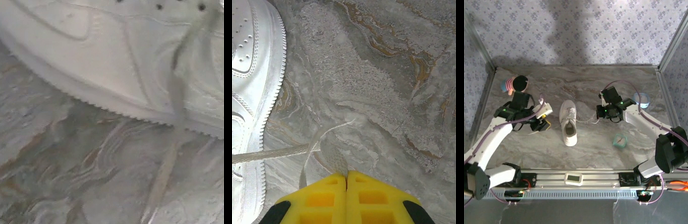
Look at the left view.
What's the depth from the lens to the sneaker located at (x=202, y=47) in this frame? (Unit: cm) 17.9 cm.
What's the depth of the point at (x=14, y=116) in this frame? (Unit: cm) 27.7 cm.
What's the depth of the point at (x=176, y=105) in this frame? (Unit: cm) 20.7 cm.
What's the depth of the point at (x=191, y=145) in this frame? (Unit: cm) 25.0 cm.
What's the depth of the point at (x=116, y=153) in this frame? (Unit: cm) 25.8 cm.
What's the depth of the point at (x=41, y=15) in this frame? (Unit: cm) 23.5 cm.
